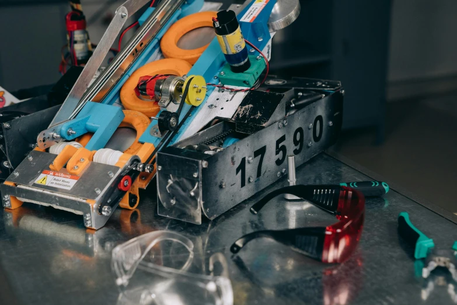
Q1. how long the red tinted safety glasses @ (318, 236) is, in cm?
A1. Probably 16.3 centimetres.

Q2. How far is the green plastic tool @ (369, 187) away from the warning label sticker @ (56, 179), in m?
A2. 0.427 metres

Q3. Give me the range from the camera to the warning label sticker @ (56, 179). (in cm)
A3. 112.1 centimetres, roughly.

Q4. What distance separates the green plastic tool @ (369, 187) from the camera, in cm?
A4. The depth is 115.4 centimetres.

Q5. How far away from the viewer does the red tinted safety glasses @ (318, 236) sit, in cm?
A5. It's 99.0 centimetres away.

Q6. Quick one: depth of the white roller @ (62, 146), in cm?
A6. The white roller @ (62, 146) sits about 117.2 centimetres away.

